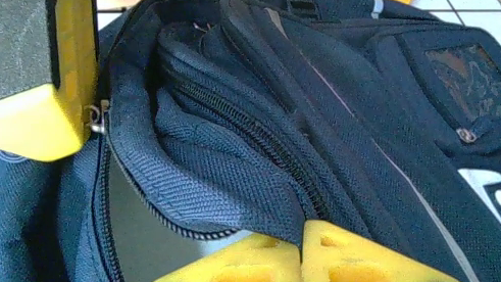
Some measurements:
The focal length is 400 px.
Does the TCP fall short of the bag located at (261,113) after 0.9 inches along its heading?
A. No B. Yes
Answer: B.
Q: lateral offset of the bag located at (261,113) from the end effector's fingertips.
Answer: 1.2 centimetres left
